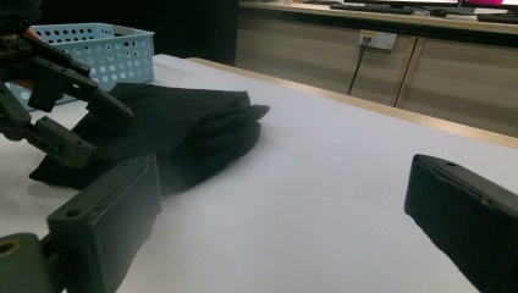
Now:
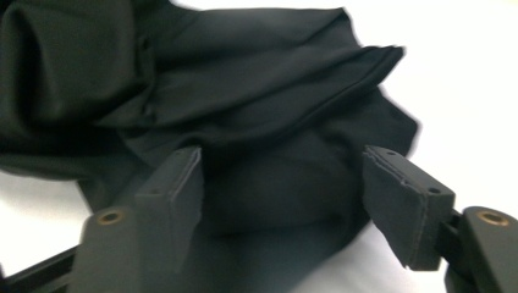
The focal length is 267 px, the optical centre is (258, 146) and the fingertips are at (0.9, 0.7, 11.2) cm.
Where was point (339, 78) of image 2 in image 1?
[240, 115]
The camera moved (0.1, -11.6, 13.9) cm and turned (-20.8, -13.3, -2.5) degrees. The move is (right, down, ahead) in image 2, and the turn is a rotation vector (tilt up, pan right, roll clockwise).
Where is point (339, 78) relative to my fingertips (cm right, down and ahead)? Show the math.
In image 1: (240, 115)
Lens distortion: small
Corrected for the turn = (240, 115) rotated by (20.8, 13.3, 2.5) degrees = (309, 6)
Disparity in y = 6 - 78 = -72 px
Pixels from centre = 6 - 146 = -140 px
Depth = (focal length * move down - pixels from centre * move ahead) / disparity = (267 * (-11.6) - (-140) * 13.9) / (-72) = (-3097.2 - (-1946)) / (-72) = -1151.2 / (-72) = 16.0 cm
Right of the camera = (x - centre x) * depth / focal length = (339 - 258) * 16.0 / 267 = 4.9 cm
Down from the camera = (y - centre y) * depth / focal length = (78 - 146) * 16.0 / 267 = -4.1 cm
Offset = (right, down, depth) - fingertips = (4.9, -4.1, 16.0) - (0.9, 0.7, 11.2) = (4.0, -4.8, 4.8) cm
Between the fingers? no
